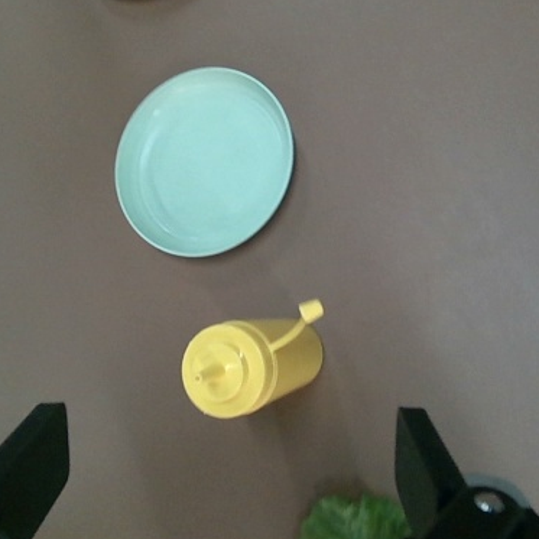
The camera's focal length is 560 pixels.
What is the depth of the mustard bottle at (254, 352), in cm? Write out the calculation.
Real size ≈ 6.0 cm
Edge pixels: (246, 319), (267, 405)
Size in the image = √((267 - 246)² + (405 - 319)²) = 89 px
Depth = focal length × real size / size in the image = 560 × 6.0 / 89 = 37.8 cm
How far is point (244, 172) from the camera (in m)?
0.568
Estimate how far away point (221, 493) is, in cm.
52.3
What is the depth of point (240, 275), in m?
0.558
